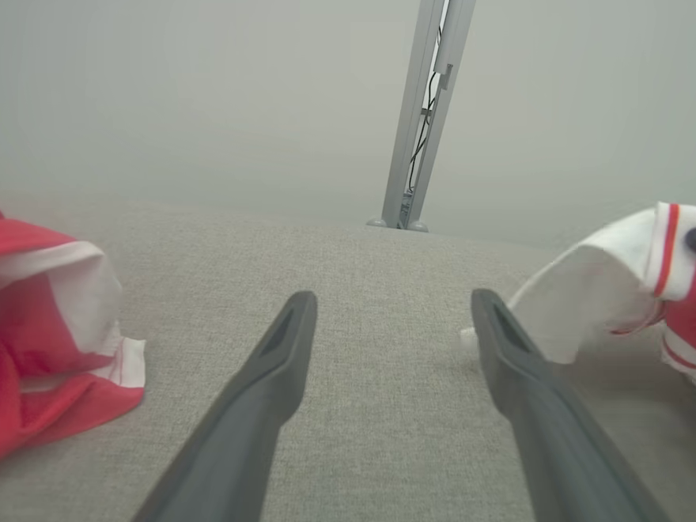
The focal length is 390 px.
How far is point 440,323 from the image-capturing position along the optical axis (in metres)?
0.261

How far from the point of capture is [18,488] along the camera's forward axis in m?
0.158

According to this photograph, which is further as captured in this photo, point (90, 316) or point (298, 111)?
point (298, 111)

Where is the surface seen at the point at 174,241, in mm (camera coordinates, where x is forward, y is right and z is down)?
(315, -132, -15)

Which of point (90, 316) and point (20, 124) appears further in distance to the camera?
point (20, 124)

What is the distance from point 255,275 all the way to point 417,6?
17.27 inches

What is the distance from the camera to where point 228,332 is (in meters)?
0.235

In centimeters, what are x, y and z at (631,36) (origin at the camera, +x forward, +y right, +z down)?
(49.5, 40.8, -32.6)

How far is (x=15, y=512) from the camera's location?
0.496 ft

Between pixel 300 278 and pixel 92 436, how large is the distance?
148 millimetres

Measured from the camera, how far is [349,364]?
0.732 feet

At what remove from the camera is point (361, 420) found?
19.4cm

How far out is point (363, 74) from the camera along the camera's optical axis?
54.8 cm

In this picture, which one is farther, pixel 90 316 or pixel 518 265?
pixel 518 265

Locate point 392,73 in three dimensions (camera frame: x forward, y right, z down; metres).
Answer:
(0.545, 0.063, -0.269)

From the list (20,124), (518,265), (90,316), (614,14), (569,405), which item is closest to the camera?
(569,405)

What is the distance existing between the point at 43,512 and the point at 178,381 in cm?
6.7

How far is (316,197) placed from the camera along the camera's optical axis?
0.659m

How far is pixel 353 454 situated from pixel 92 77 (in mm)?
628

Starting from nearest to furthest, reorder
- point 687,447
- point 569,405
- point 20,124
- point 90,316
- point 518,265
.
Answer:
point 569,405 → point 90,316 → point 687,447 → point 518,265 → point 20,124

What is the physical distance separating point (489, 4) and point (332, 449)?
574 mm

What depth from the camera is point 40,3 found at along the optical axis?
51.5 centimetres

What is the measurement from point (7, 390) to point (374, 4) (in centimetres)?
54.0
